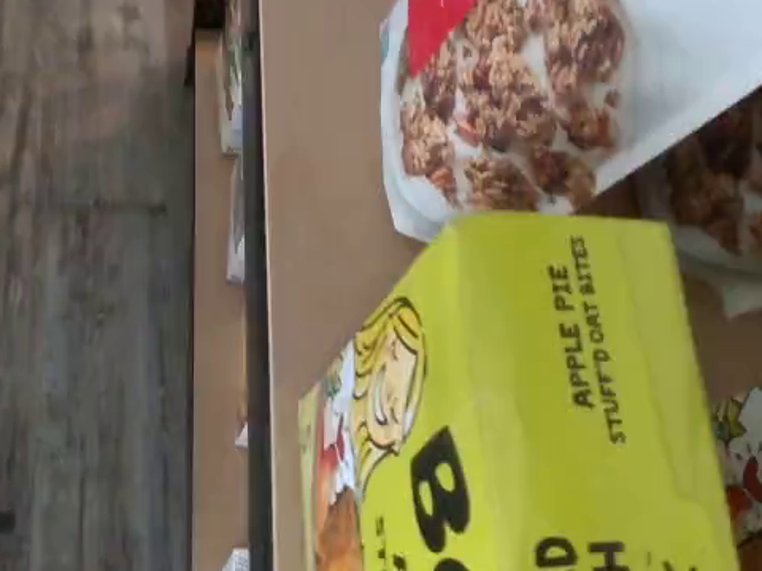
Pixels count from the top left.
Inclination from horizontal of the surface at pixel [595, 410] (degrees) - 2 degrees
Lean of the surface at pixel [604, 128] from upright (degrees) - 8 degrees
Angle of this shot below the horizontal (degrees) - 66 degrees
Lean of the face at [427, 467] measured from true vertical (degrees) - 8 degrees
